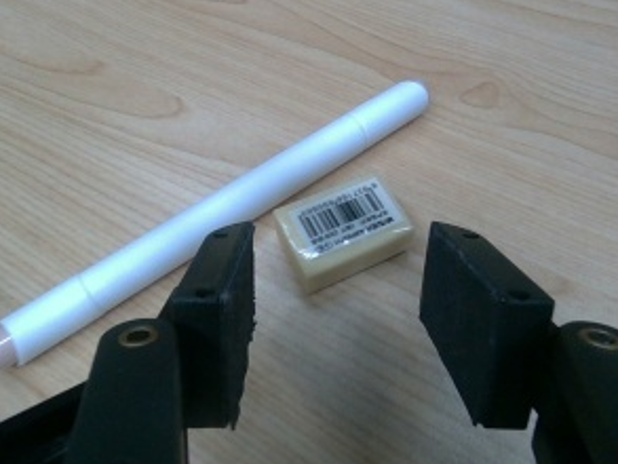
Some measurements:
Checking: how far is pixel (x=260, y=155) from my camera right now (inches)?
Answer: Somewhere near 5.9 in.
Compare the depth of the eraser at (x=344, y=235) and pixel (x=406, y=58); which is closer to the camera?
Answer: The eraser at (x=344, y=235), I think.
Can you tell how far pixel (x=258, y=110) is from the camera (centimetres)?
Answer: Somewhere near 16.1 cm.
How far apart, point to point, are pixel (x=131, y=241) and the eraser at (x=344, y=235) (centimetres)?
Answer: I'd say 5.8 cm.
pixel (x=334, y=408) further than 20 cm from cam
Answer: no
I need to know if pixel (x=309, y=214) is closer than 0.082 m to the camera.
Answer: no
